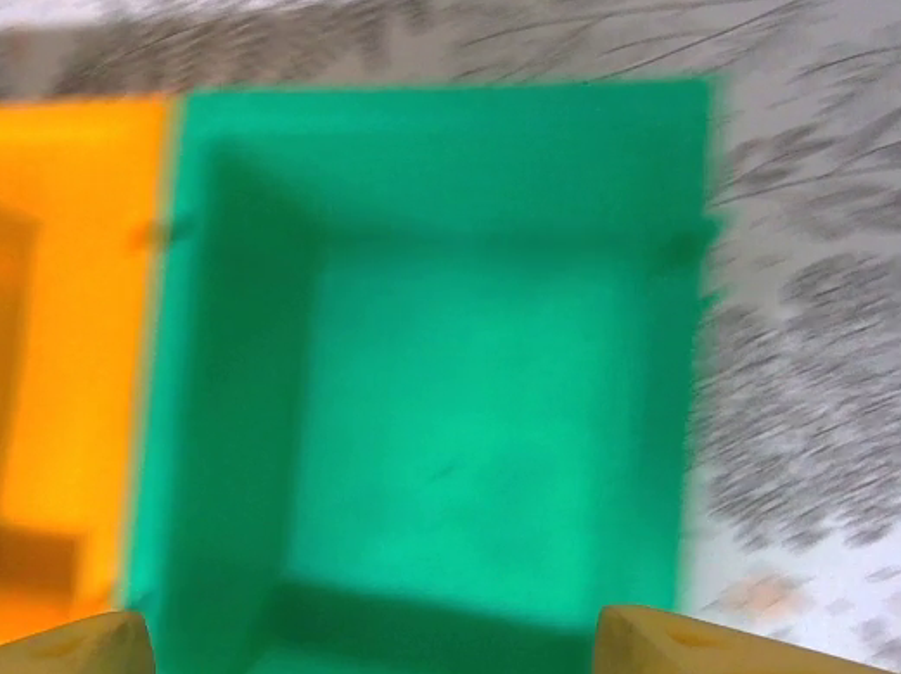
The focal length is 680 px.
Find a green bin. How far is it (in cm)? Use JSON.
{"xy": [230, 419], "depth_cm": 18.1}
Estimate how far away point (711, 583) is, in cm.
19.2
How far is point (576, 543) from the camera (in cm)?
20.0
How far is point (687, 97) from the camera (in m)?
0.129
